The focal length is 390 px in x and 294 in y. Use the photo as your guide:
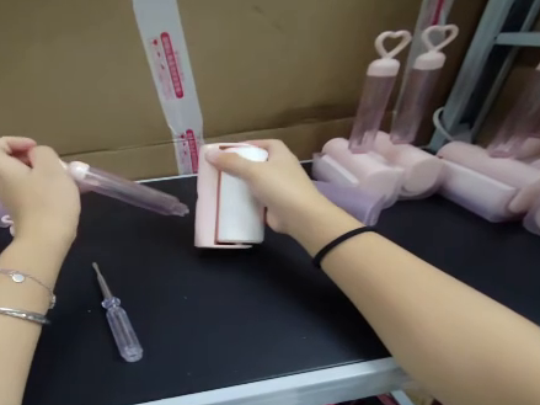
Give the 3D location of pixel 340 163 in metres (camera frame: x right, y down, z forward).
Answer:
(0.070, -0.051, 0.451)

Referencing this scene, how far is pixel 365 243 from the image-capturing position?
0.27 m

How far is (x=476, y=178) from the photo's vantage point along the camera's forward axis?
42.7cm

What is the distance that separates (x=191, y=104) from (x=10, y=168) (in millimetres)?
282

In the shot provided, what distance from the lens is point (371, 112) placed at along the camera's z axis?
1.368 feet

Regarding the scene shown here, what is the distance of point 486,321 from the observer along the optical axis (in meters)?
0.22

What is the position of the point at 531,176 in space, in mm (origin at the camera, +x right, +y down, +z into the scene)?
(215, -23, 398)

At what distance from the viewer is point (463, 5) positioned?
21.55 inches

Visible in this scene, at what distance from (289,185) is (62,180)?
16.0cm

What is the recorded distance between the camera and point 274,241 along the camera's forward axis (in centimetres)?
36.6

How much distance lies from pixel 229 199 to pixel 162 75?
23.9 cm

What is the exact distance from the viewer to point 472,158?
1.452 feet

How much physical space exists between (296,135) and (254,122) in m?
0.07

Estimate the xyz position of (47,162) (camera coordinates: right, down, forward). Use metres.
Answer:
(-0.154, -0.039, 0.256)

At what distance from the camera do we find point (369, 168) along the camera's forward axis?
16.19 inches

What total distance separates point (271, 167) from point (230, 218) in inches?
2.48

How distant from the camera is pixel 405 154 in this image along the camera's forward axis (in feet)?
1.47
